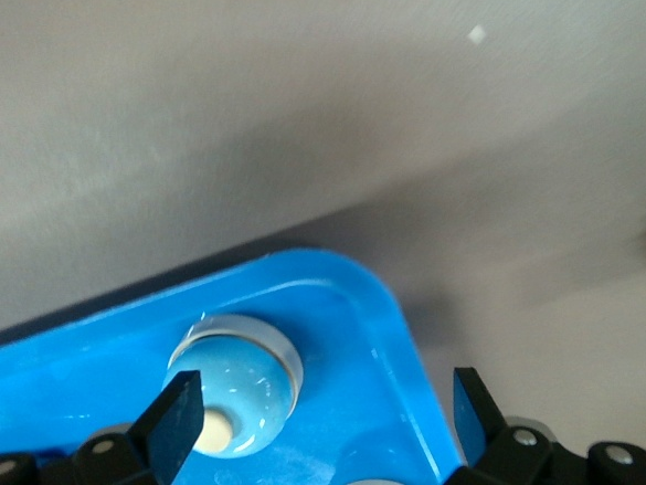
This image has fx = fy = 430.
Determine whether the bell at x=233, y=385 is positioned to the right of the gripper in the frame. (Y/N) Answer: N.
